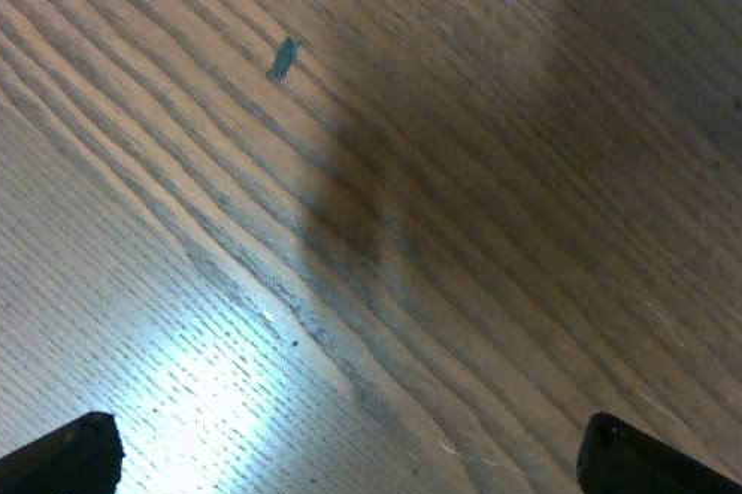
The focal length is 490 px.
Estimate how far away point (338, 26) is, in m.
0.161
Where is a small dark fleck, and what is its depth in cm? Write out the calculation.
Position in the image: (288, 47)
Opposite edges: (273, 81), (293, 40)
Span in the image = sqrt((293 - 273)**2 + (81 - 40)**2) = 46 px
Physical span ~ 1.5 cm
Depth = focal length * physical span / span in the image = 490 * 1.5 / 46 = 16.0 cm
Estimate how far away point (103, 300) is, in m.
0.178
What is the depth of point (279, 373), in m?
0.179
